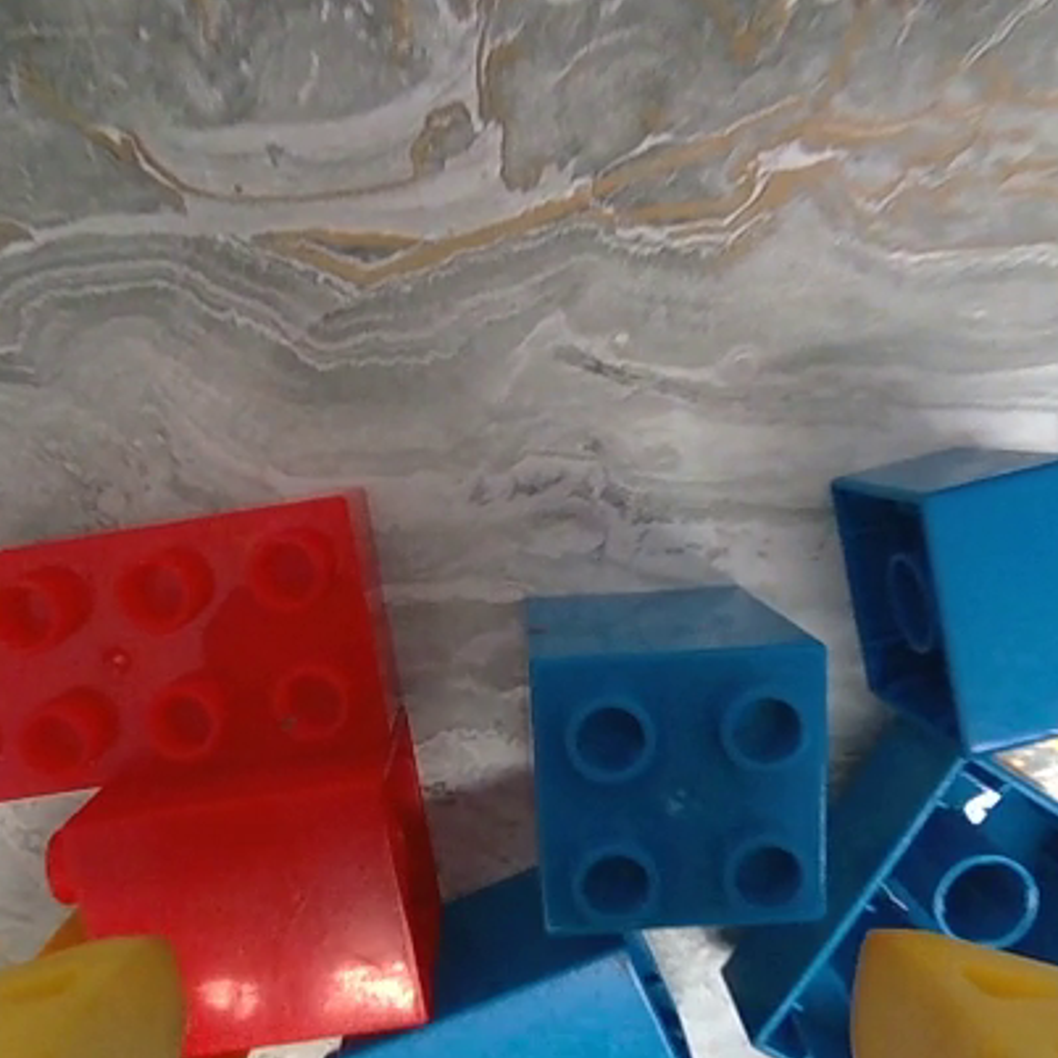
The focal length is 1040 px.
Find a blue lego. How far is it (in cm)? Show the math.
Position in the image: (677, 696)
Opposite edges: (534, 768), (826, 750)
Apparent size = √((826 - 534)² + (768 - 750)²) = 293 px
Actual size ≈ 3.1 cm
Distance from the camera = focal length · actual size / apparent size = 1040 · 3.1 / 293 = 11.0 cm
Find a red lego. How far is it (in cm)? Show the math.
Position in the image: (214, 643)
Opposite edges: (104, 535), (141, 764)
Apparent size = √((141 - 104)² + (764 - 535)²) = 232 px
Actual size ≈ 2.9 cm
Distance from the camera = focal length · actual size / apparent size = 1040 · 2.9 / 232 = 13.0 cm
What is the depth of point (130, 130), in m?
0.135
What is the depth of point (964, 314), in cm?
14.0
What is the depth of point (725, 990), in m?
0.157
